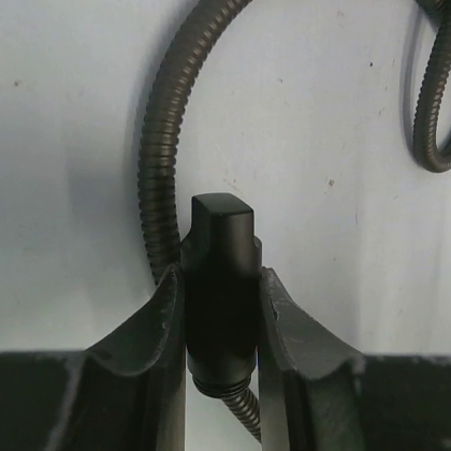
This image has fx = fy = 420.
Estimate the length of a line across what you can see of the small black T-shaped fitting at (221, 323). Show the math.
Physical span ~ 6.4 cm
Edge pixels: (221, 193), (221, 397)
Span in the image = 397 - 193 = 204 px
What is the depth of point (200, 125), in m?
0.167
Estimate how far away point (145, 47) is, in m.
0.145
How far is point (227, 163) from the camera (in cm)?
17.9
